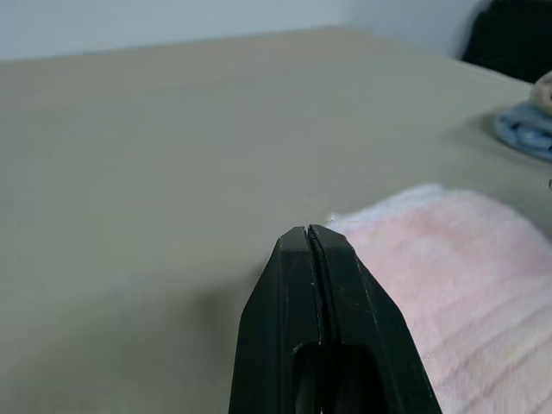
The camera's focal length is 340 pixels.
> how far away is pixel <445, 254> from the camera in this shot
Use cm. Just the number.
20.8
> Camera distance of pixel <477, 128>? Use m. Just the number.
0.410
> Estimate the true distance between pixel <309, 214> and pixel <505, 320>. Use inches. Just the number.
5.4
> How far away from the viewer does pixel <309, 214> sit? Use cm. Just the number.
25.9
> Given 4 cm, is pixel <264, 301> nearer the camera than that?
no
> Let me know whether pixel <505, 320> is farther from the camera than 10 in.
no
